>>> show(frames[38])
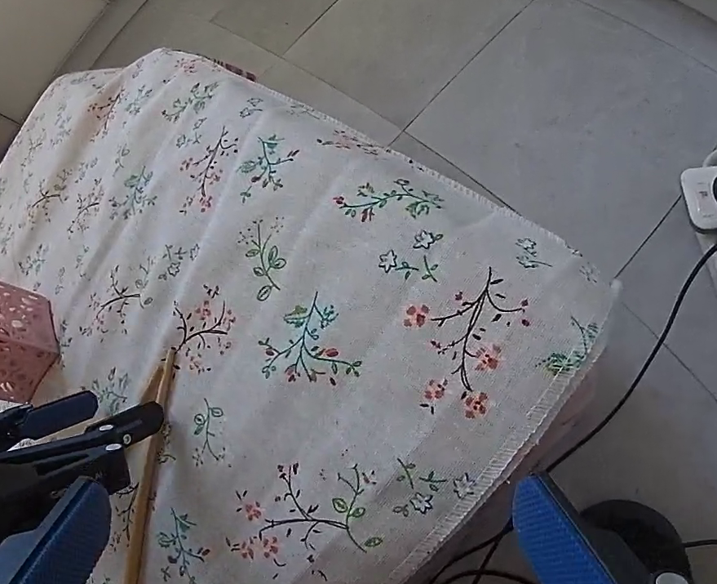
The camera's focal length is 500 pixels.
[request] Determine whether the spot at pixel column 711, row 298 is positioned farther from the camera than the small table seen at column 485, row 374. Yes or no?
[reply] Yes
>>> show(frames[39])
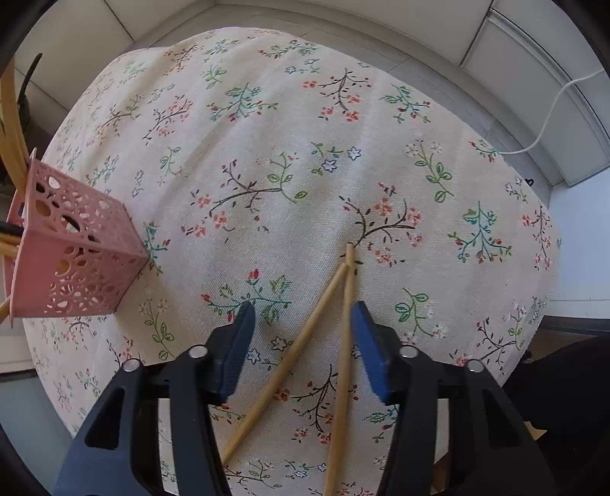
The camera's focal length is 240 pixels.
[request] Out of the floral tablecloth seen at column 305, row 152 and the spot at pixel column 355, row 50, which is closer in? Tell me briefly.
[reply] The floral tablecloth seen at column 305, row 152.
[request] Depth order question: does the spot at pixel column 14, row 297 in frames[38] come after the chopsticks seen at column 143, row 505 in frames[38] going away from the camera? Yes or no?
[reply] Yes
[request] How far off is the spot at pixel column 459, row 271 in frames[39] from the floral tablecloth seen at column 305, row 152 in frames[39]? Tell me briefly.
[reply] That's roughly 0.124 m.
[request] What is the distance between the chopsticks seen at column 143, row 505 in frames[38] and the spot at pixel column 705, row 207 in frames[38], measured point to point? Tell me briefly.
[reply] Just about 0.479 m.
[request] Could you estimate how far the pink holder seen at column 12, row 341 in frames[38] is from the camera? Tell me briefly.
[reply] 0.303 m.
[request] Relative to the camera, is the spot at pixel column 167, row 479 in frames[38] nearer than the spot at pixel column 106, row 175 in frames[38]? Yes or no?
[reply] Yes
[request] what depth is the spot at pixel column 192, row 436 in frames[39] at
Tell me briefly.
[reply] I'd say 0.042 m.
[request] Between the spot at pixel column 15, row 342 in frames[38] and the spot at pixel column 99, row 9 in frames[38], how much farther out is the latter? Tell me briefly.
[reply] The spot at pixel column 99, row 9 in frames[38] sits 0.723 m further back.
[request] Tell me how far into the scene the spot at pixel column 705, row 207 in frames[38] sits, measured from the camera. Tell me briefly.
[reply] About 0.355 m.
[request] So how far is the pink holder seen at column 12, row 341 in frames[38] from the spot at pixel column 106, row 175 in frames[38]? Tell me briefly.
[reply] I get 0.158 m.
